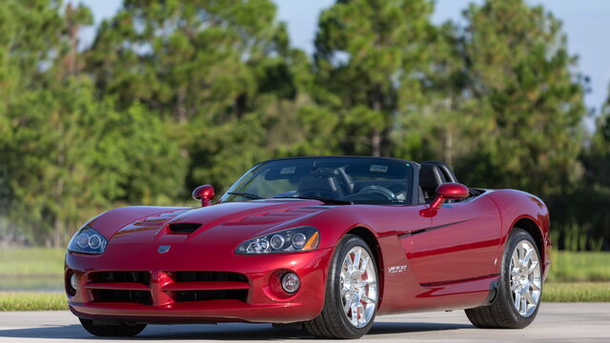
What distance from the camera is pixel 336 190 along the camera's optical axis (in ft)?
56.8

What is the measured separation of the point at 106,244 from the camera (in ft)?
51.6

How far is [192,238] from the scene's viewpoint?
15171mm

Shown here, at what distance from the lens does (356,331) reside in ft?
50.4

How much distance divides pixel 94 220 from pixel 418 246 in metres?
2.34

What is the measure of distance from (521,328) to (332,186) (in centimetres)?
245

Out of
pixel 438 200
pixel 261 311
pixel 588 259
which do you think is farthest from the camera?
pixel 588 259

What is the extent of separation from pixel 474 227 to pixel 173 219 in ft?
10.2

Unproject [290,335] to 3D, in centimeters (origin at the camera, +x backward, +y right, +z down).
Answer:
(-1635, -10, 117)

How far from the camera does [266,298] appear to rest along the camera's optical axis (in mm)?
14698

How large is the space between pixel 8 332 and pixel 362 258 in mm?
3034

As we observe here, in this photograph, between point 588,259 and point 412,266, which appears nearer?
point 412,266

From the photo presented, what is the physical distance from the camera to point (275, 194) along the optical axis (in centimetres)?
1749

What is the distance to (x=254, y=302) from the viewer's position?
14.7m

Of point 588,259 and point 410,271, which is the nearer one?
point 410,271

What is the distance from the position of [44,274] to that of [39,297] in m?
32.6

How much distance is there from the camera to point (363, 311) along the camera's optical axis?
614 inches

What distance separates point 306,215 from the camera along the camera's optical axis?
50.2ft

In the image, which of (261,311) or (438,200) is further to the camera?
(438,200)

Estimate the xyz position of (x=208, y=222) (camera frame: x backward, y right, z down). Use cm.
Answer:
(-1557, -65, 34)

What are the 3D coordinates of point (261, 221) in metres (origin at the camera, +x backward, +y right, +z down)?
(-15.32, -0.29, 0.33)

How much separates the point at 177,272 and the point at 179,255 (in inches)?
4.5

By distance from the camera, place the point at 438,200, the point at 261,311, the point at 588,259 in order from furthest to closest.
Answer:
the point at 588,259
the point at 438,200
the point at 261,311
